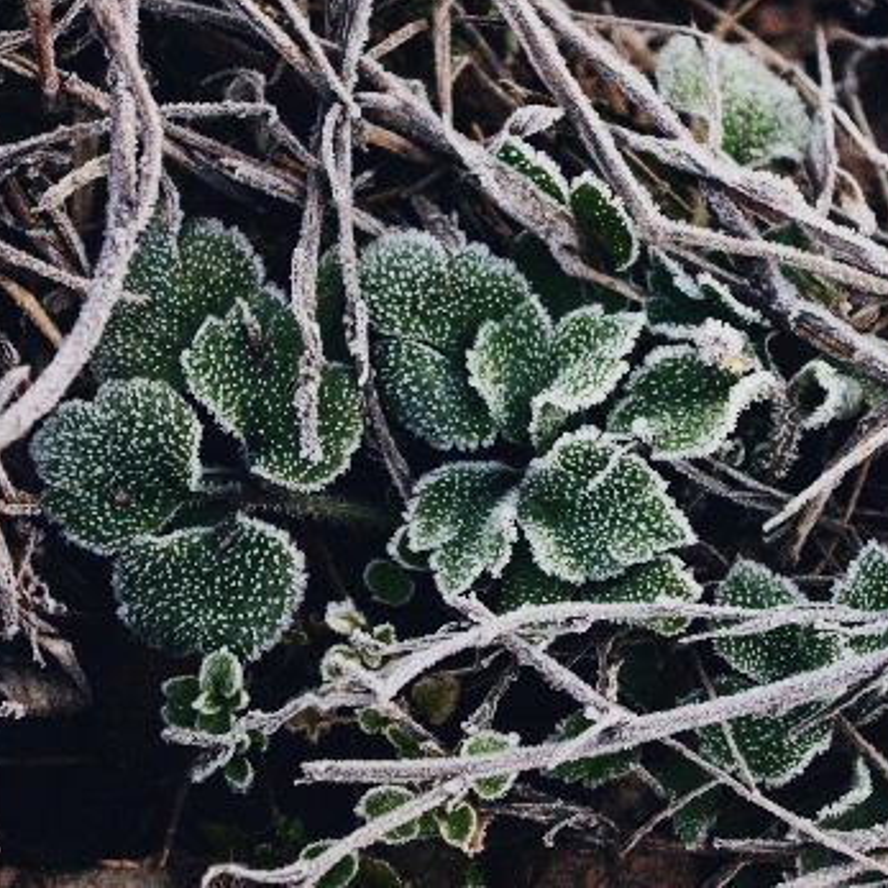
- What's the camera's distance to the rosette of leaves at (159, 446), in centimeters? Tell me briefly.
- The depth of the rosette of leaves at (159, 446) is 27.4 centimeters.
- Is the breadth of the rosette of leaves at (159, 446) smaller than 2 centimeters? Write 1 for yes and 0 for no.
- 0
